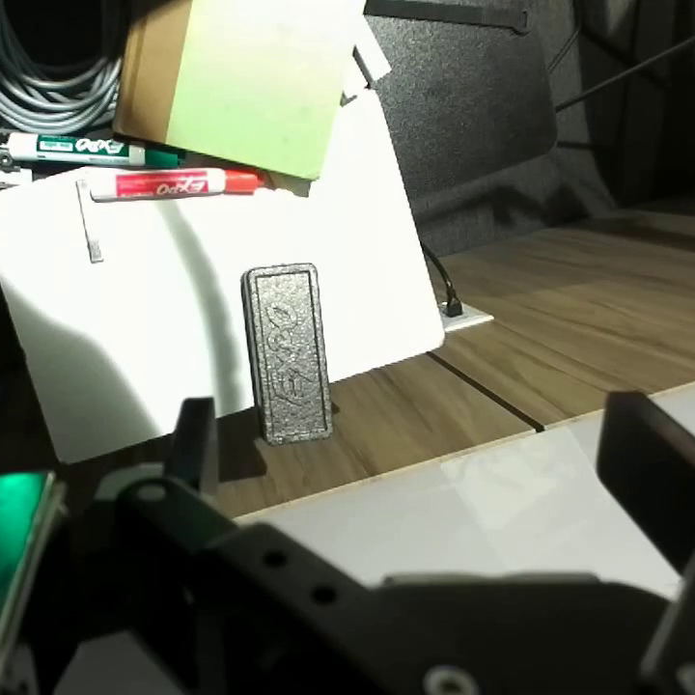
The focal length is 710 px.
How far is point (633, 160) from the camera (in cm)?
156.9
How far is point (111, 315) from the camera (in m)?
0.511
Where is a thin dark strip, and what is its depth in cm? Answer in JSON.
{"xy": [446, 365], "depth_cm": 98.9}
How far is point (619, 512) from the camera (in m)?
0.581
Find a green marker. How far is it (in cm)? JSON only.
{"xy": [30, 148], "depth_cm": 49.1}
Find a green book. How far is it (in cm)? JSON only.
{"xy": [232, 61], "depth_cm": 47.9}
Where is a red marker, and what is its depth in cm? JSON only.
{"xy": [180, 181], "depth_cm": 49.7}
